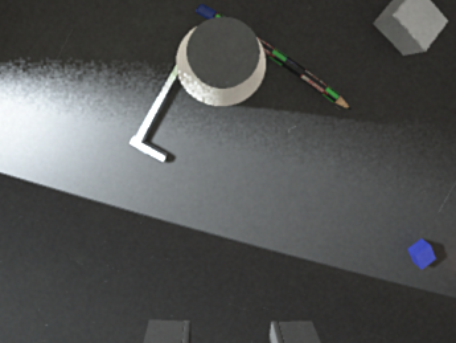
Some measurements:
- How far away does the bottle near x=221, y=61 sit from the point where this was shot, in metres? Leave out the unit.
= 0.142
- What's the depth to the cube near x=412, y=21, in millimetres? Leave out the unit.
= 232
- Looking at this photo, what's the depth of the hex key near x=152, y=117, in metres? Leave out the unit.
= 0.269
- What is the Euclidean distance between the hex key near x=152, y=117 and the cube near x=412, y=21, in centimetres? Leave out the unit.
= 21.2
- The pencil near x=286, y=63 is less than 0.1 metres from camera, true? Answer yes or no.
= No.
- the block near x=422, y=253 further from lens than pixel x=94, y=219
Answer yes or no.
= No.
